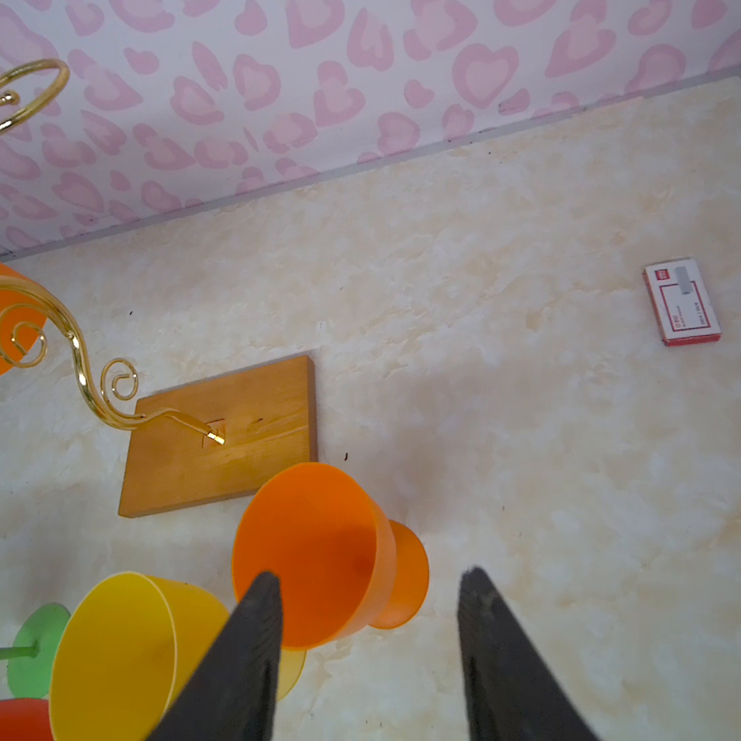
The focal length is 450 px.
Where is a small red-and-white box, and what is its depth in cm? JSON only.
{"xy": [681, 300], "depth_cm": 38.5}
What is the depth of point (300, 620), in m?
0.250
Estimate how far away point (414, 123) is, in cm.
58.1
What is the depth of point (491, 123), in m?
0.576
